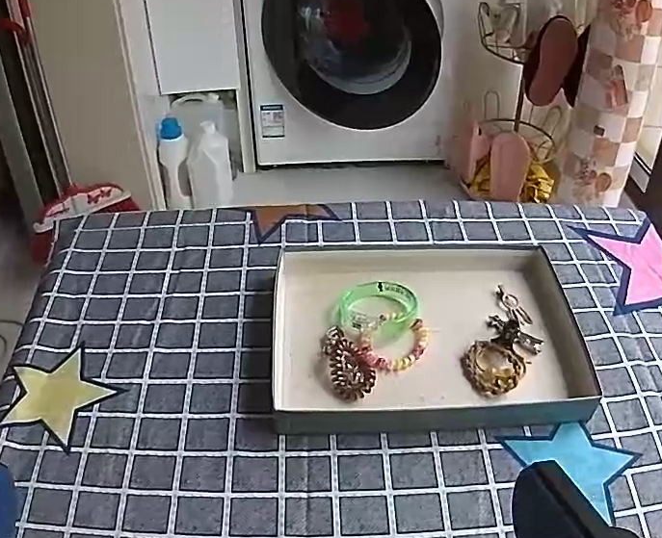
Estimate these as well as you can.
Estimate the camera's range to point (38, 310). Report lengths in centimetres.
Somewhere near 59.1 cm.
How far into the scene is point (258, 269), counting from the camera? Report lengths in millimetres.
About 645 mm.
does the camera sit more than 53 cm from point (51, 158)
Yes
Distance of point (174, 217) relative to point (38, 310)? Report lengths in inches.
Straight line: 8.2 in.
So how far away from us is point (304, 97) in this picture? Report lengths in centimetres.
It's 158.3 cm away.
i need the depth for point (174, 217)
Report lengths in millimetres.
Depth: 716 mm.
